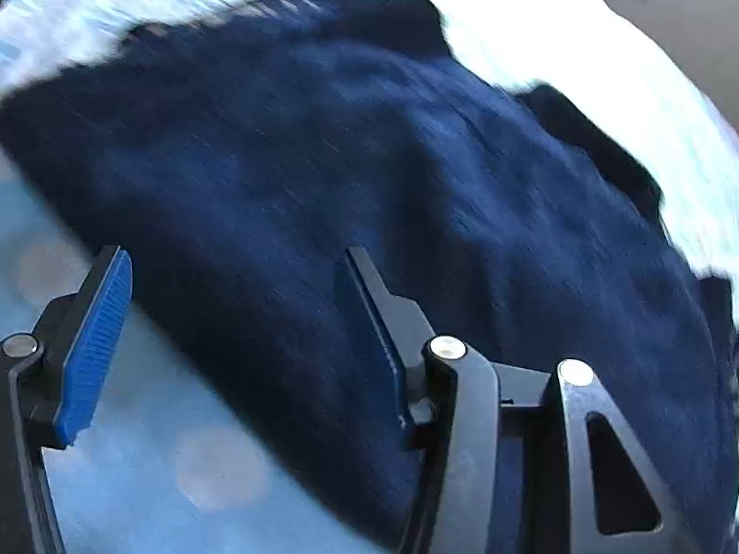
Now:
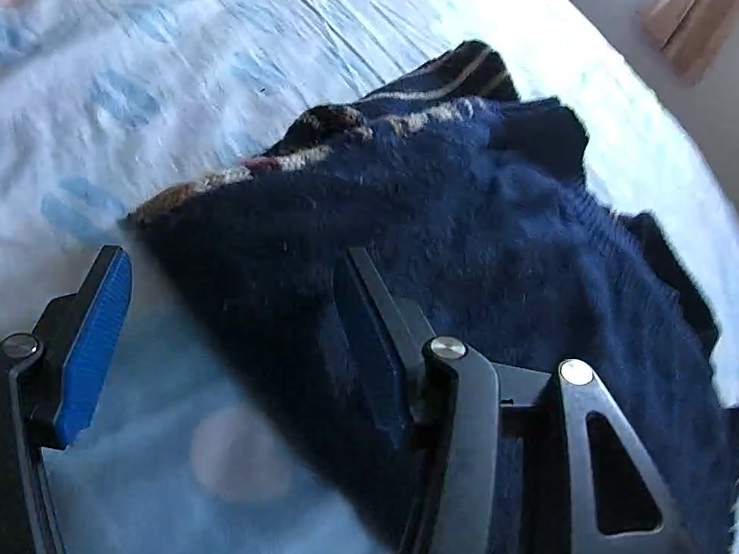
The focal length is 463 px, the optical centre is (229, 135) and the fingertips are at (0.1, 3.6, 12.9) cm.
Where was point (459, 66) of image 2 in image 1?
out of view
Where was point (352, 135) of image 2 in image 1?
[147, 36]
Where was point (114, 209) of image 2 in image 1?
out of view
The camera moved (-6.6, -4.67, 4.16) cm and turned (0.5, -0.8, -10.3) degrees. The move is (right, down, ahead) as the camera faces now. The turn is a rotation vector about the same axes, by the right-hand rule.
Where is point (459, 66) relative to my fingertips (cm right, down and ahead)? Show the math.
Match in image 1: out of view, so can't triangulate
Estimated depth ≈ 25.8 cm
Right of the camera ≈ 14.2 cm
Down from the camera ≈ -4.2 cm
From the fingertips = (right, down, depth) − fingertips = (14.2, -4.2, 25.8) − (0.1, 3.6, 12.9) = (14.1, -7.8, 12.9) cm
Between the fingers? no
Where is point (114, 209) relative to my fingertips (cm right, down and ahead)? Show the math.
Match in image 1: out of view, so can't triangulate
Estimated depth ≈ 13.7 cm
Right of the camera = (x − centre x) × depth ÷ focal length = (114 − 229) × 13.7 ÷ 463 = -3.4 cm
Down from the camera = (y − centre y) × depth ÷ focal length = (209 − 135) × 13.7 ÷ 463 = 2.2 cm
From the fingertips = (right, down, depth) − fingertips = (-3.4, 2.2, 13.7) − (0.1, 3.6, 12.9) = (-3.5, -1.4, 0.8) cm
Between the fingers? maybe
